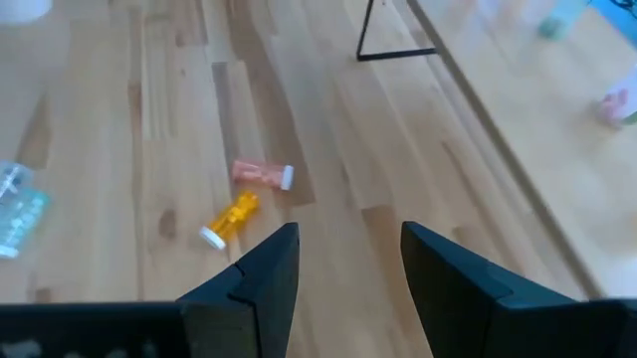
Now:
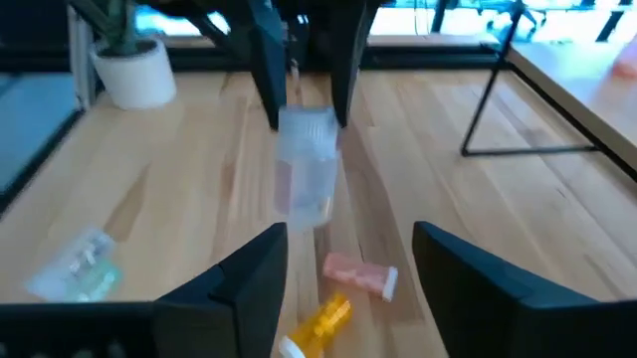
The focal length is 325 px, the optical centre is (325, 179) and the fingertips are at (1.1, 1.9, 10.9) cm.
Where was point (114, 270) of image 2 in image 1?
[41, 196]
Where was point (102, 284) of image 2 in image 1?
[31, 209]
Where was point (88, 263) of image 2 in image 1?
[10, 191]
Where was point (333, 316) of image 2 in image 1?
[244, 207]
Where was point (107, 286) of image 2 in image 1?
[38, 210]
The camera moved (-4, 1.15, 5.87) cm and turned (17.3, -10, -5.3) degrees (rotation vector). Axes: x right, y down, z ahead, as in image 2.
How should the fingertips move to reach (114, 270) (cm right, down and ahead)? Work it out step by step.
Same point in image 1: (41, 196)
Lens distortion: small
Corrected for the turn = (41, 196) rotated by (-17.3, 10, 5.3) degrees = (114, 268)
Disparity in y = 268 − 270 = -2 px, too small to triangulate
Depth by eye ≈ 27.7 cm
Right of the camera ≈ -18.2 cm
Down from the camera ≈ 7.9 cm
Offset = (right, down, depth) − fingertips = (-18.2, 7.9, 27.7) − (1.1, 1.9, 10.9) = (-19.3, 6.0, 16.8) cm
Between the fingers? no
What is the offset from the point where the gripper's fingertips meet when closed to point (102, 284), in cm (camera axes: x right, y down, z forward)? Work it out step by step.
Same point in image 1: (31, 209)
Lens distortion: small
Corrected for the turn = (31, 209) rotated by (-17.3, 10, 5.3) degrees = (102, 279)
Disparity in y = 279 − 284 = -5 px, too small to triangulate
Depth by eye ≈ 26.3 cm
Right of the camera ≈ -18.4 cm
Down from the camera ≈ 8.6 cm
Offset = (right, down, depth) − fingertips = (-18.4, 8.6, 26.3) − (1.1, 1.9, 10.9) = (-19.5, 6.7, 15.4) cm
Between the fingers? no
